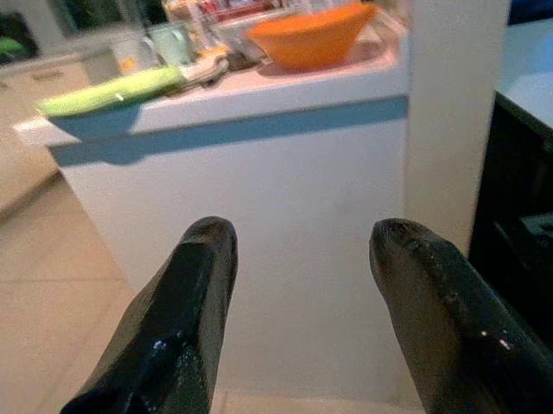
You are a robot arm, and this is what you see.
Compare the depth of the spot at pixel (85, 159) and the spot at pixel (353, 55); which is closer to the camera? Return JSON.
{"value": "spot at pixel (353, 55)"}
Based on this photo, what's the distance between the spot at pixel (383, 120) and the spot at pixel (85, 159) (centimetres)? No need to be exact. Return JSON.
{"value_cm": 44}
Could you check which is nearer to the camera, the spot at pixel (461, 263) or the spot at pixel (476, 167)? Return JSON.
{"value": "spot at pixel (461, 263)"}
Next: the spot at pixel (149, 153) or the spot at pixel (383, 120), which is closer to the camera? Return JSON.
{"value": "spot at pixel (383, 120)"}
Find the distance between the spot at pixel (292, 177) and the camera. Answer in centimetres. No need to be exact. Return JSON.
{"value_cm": 50}
